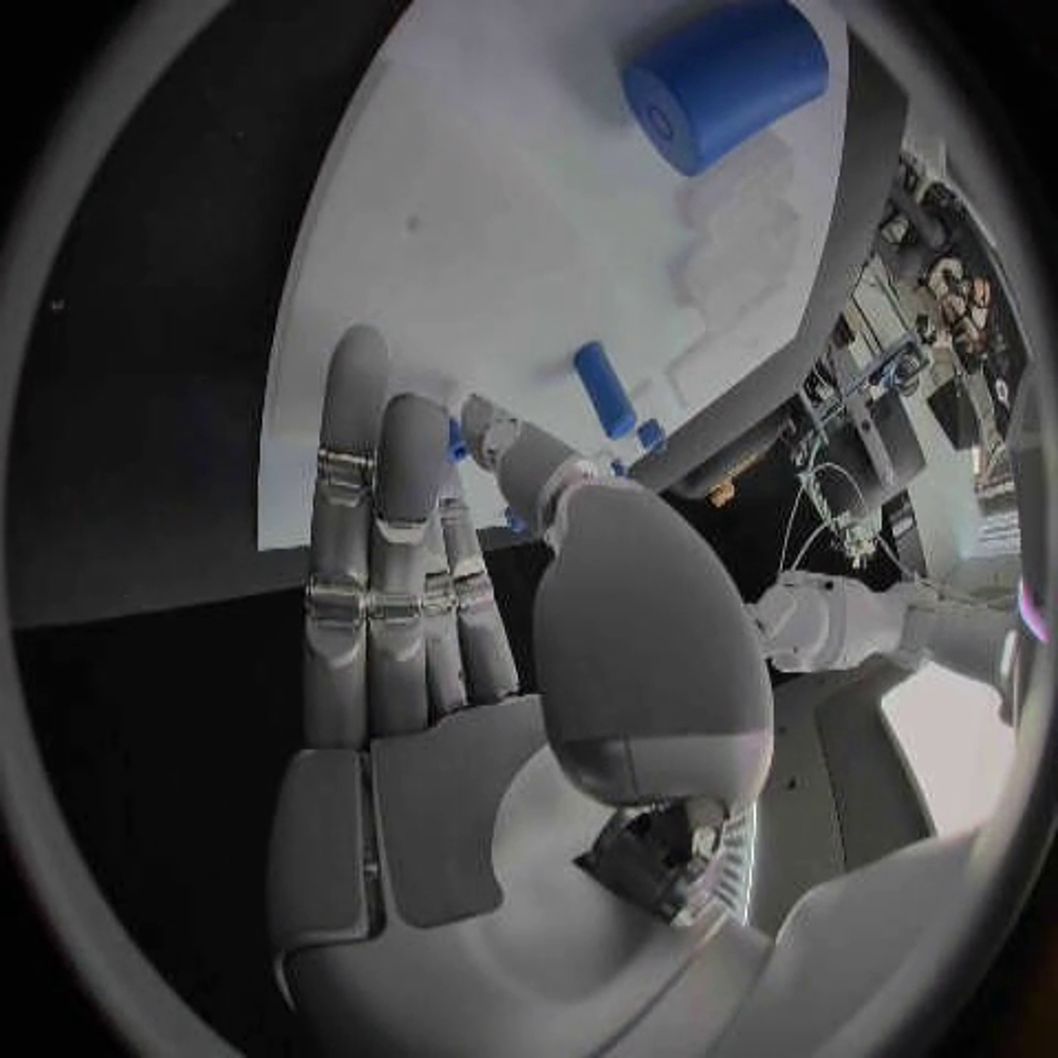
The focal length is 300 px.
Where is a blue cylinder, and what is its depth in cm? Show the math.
Location: (594, 364)
Endpoints: (583, 347), (626, 433)
Apparent size = sqrt((626 - 583)^2 + (433 - 347)^2) = 96 px
Actual size ≈ 4.0 cm
Distance from the camera = focal length * actual size / apparent size = 300 * 4.0 / 96 = 12.5 cm
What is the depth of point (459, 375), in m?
0.12
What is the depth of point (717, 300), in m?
0.14
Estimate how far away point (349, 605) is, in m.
0.08
